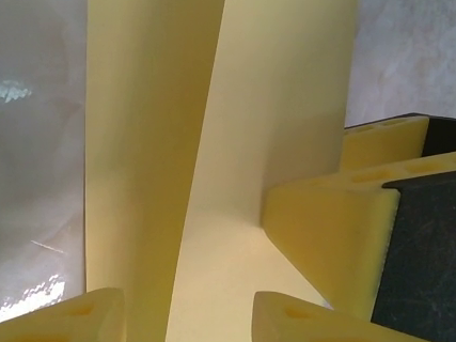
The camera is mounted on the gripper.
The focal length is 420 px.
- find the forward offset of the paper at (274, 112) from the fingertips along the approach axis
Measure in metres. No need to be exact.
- Roughly 0.05 metres.
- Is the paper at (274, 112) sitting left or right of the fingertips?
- Right.
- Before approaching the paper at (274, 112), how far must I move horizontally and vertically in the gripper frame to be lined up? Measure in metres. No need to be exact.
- Right by 0.02 metres; up by 0.03 metres.
